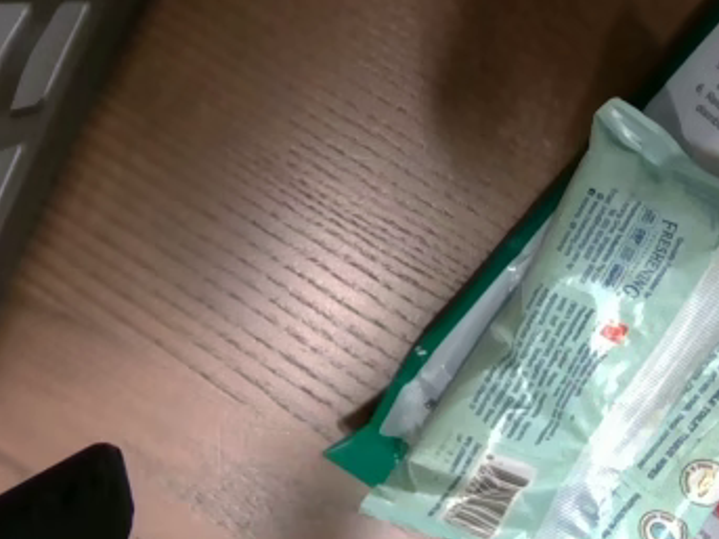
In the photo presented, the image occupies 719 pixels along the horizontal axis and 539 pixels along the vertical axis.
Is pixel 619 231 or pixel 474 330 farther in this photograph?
pixel 474 330

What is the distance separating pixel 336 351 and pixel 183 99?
8.8 cm

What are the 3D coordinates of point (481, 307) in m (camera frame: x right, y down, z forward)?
(0.034, 0.010, 0.189)

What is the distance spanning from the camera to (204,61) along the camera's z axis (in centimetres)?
19.8

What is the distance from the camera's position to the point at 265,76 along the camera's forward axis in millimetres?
195

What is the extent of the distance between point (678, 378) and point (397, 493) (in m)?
0.081

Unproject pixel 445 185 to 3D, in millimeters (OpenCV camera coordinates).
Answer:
(25, -24, 192)

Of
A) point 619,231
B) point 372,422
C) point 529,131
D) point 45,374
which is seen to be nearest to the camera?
point 619,231

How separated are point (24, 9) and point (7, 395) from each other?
6.39 inches

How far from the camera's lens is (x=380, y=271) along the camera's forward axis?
0.204m

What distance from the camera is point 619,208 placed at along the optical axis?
0.502 feet

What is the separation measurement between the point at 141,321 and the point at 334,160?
0.085 meters

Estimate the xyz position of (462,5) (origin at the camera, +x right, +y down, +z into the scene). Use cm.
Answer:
(2.7, -7.0, 17.7)

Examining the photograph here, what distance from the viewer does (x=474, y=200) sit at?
0.191m

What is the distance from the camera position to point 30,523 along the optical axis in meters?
0.081

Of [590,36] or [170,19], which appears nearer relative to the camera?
[590,36]

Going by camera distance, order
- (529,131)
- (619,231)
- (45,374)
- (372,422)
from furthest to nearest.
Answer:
(45,374), (372,422), (529,131), (619,231)

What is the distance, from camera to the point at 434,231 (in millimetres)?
197

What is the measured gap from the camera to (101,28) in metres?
0.173

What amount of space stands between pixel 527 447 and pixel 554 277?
0.152 feet

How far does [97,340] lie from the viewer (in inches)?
9.25

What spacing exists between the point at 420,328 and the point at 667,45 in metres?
0.105

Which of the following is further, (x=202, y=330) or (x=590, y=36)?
(x=202, y=330)
